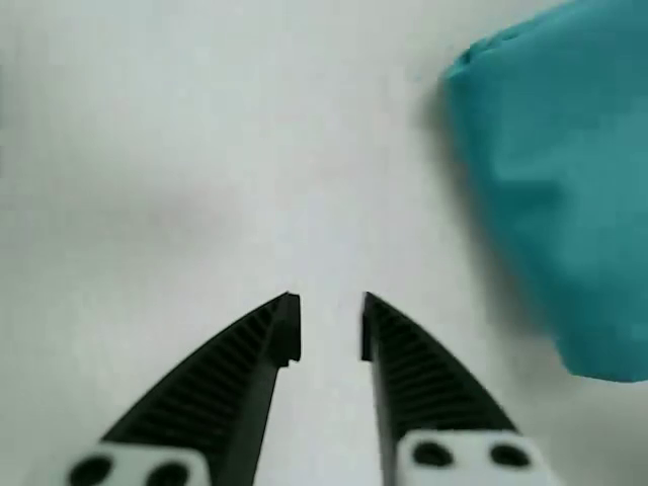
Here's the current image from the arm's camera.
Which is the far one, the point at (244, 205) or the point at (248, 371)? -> The point at (244, 205), I'd say.
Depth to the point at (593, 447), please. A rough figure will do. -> Looks like 212 mm.
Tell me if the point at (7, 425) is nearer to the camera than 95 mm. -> No.
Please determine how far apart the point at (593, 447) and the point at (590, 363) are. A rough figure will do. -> 53 mm
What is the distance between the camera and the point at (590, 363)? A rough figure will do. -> It's 189 mm away.
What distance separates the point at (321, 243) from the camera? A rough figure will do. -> It's roughly 200 mm from the lens.
